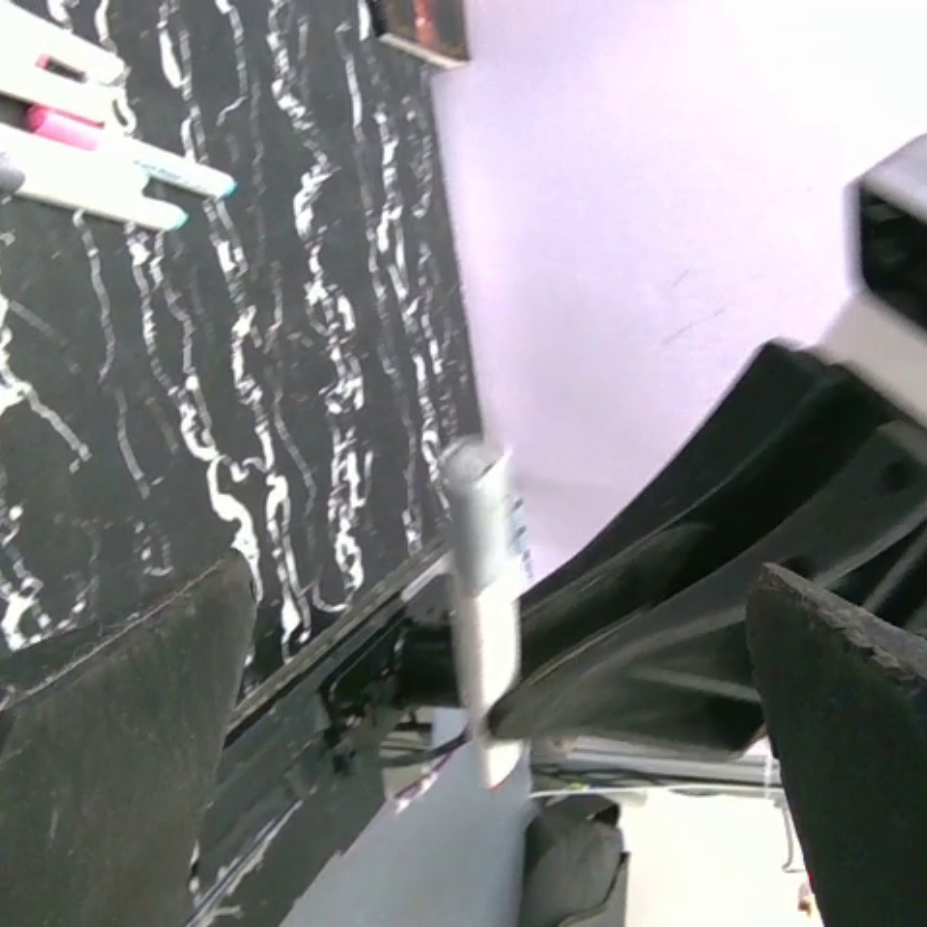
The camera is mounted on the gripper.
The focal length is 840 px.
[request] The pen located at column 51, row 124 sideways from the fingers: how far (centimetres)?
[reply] left by 19.1
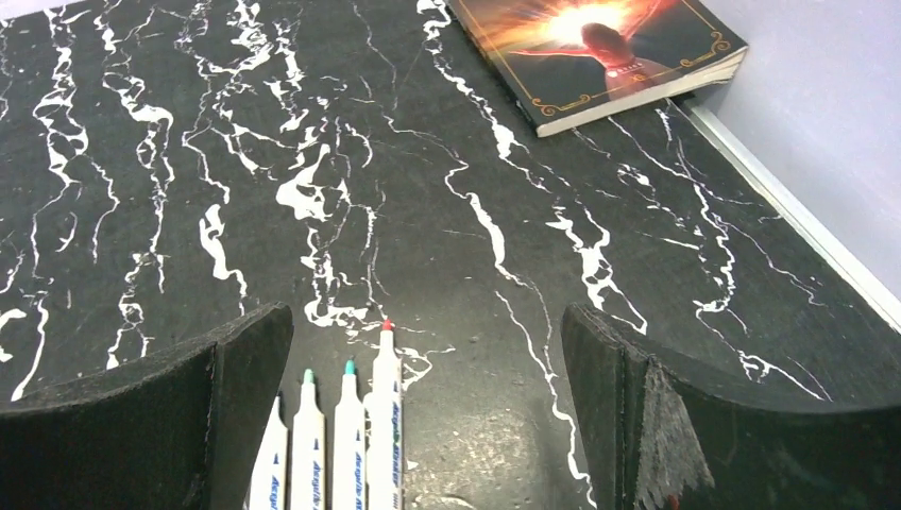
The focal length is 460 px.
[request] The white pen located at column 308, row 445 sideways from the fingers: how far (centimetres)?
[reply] left by 5.1
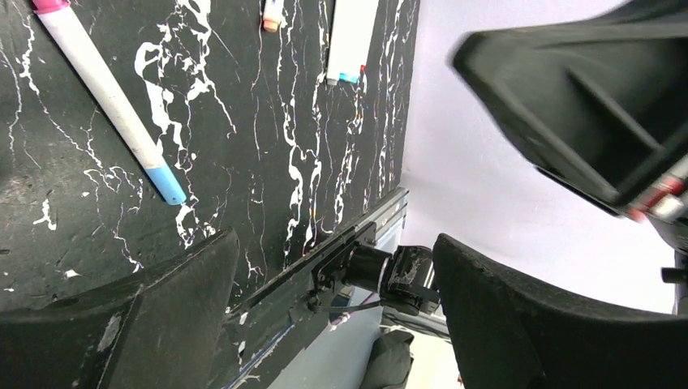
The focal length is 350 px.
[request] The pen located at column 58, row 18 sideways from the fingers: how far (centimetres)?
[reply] left by 12.1
